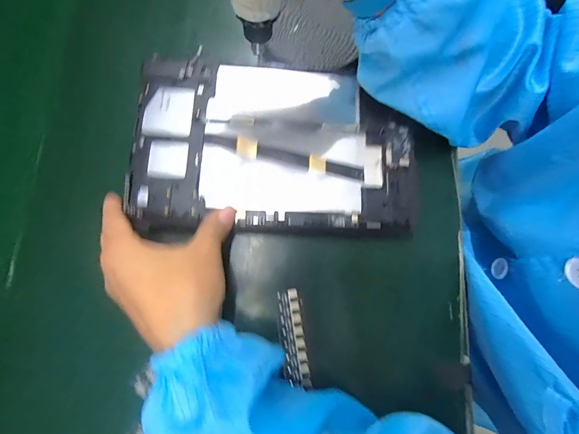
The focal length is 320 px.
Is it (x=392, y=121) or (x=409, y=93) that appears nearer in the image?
(x=409, y=93)

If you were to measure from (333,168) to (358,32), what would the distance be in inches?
4.21

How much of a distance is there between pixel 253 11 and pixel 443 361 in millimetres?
306

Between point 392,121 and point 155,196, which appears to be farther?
point 392,121

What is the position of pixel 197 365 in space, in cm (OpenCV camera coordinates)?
(-4.9, 7.9, 17.2)

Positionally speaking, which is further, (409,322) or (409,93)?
(409,322)

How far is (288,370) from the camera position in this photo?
262 mm

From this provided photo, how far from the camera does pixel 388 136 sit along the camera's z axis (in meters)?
0.290

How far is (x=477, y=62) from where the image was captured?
0.246 meters

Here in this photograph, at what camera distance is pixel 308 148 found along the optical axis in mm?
289

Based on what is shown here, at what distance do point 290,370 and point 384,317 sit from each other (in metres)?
0.096

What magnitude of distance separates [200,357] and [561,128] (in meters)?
0.304

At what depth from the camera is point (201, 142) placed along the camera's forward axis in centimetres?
27.7

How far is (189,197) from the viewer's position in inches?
10.42

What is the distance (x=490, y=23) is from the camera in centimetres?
24.0

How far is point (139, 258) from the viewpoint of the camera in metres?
0.209

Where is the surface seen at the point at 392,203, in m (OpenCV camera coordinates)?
(0.090, -0.012, 0.280)

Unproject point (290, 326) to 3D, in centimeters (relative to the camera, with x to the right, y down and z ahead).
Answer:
(0.1, 9.2, 27.2)

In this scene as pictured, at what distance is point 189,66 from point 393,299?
0.281 meters

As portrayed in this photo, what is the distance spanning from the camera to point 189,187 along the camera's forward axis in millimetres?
267

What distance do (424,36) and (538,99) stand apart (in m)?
0.116
